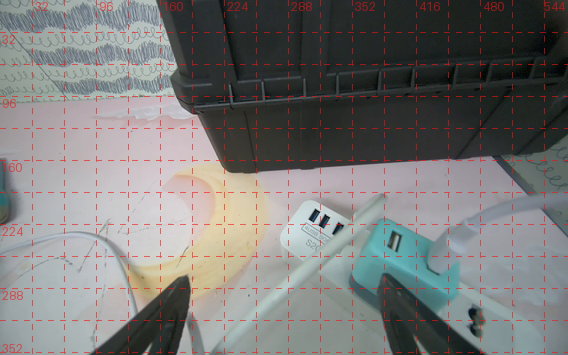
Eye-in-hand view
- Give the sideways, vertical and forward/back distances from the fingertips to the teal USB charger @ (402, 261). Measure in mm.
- 58 millimetres right, 9 millimetres up, 6 millimetres forward
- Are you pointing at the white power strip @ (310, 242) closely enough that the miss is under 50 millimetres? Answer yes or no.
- Yes
